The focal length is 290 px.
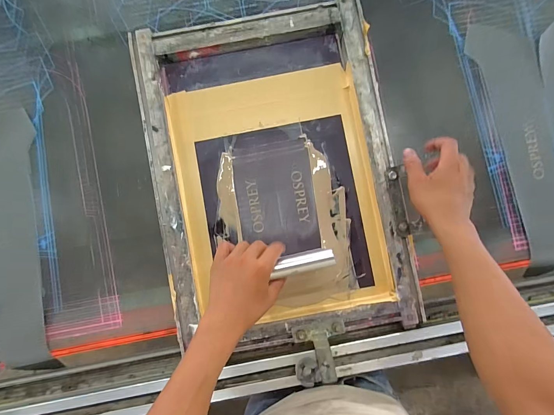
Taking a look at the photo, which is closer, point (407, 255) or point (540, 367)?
point (540, 367)

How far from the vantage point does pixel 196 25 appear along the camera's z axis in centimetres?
53.9

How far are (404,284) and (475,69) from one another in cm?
39.3

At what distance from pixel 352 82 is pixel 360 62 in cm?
3.2

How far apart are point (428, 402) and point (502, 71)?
1.302 metres

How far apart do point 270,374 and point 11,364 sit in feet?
1.545

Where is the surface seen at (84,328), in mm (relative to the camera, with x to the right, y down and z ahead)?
(-330, 209, 487)

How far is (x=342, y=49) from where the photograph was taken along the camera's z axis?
0.523 metres

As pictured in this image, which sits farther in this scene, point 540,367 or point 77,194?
point 77,194

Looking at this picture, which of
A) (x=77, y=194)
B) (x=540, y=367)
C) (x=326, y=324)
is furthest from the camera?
(x=77, y=194)

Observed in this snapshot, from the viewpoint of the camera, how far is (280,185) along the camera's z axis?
1.697ft

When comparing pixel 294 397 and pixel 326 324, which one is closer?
pixel 326 324

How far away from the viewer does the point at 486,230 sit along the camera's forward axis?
528 mm

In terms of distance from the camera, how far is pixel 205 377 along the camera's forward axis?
308mm

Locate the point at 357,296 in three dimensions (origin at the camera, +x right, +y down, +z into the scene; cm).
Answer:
(13.8, 15.4, 49.7)

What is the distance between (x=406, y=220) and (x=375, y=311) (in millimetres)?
157

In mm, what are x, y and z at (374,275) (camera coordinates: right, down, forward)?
(169, 119, 503)

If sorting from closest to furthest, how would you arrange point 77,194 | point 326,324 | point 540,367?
point 540,367 < point 326,324 < point 77,194

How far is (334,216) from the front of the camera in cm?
51.3

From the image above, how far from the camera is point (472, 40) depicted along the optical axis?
530 mm

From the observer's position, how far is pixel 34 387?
466 mm

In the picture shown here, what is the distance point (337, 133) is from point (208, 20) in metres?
0.302

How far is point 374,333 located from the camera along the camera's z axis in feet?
1.601
